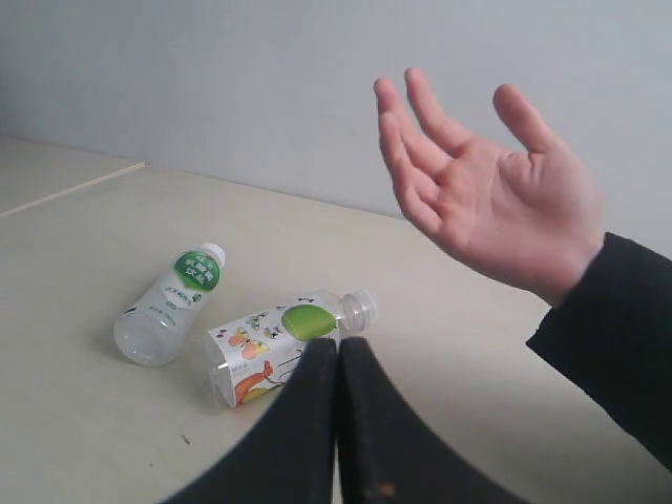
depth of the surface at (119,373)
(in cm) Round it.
52 cm.

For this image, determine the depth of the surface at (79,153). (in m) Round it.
1.19 m.

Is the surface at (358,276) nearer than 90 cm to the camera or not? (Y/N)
Y.

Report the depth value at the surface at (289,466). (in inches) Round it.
3 in.

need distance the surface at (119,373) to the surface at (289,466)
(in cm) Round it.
50 cm.

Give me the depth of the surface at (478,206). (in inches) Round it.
12 in.

